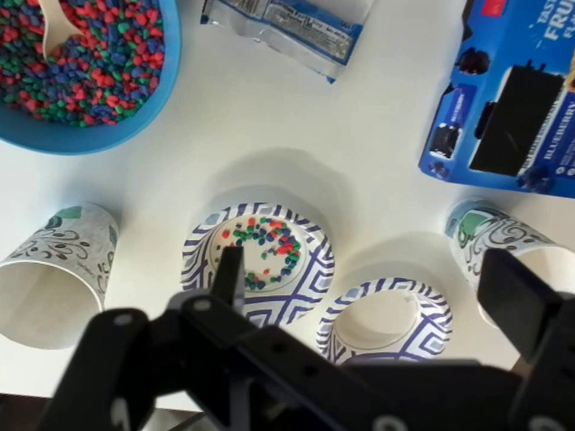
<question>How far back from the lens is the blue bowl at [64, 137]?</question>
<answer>It's roughly 32.5cm from the lens.</answer>
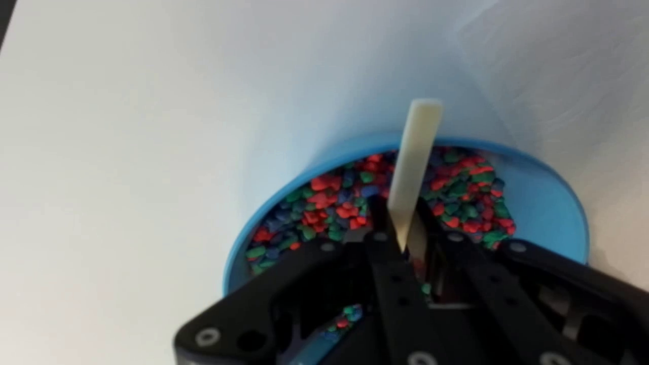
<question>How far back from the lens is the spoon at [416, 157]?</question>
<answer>It's roughly 14.0cm from the lens.</answer>
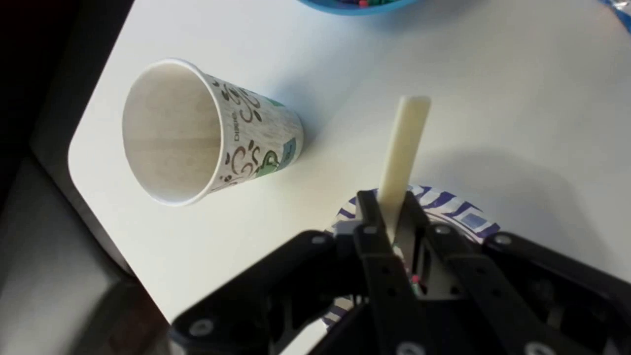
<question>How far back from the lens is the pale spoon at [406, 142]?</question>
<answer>It's roughly 14.5cm from the lens.</answer>
